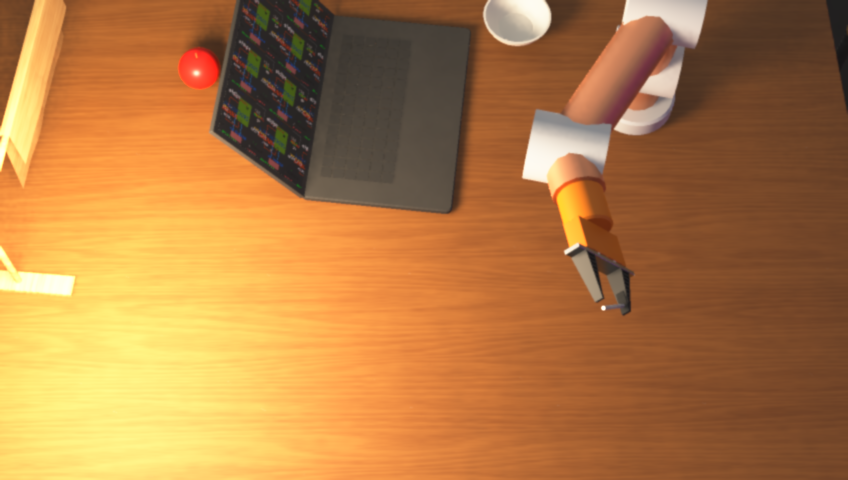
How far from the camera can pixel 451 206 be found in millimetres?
1968

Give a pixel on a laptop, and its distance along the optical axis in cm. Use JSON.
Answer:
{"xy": [344, 104], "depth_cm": 204.5}

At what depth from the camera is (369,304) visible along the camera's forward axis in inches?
75.11

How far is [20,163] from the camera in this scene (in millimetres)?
1909

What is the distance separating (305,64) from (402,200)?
0.885 feet

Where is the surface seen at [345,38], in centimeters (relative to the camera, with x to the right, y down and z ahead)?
(-12.7, -32.6, 209.8)

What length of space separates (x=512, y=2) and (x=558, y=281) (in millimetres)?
498

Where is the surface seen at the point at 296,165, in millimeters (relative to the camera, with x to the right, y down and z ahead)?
(-193, -113, 1968)

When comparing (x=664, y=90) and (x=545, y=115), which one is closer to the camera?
(x=545, y=115)

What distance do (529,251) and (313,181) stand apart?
34.6 centimetres

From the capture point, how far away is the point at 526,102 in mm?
2065

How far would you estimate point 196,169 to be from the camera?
2003 millimetres

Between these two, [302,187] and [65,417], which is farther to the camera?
[302,187]

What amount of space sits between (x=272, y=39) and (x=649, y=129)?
600 mm

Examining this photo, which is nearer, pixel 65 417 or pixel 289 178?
pixel 65 417

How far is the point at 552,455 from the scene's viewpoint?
1811 millimetres

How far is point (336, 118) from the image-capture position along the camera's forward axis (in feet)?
6.666

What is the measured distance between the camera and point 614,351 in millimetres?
1881
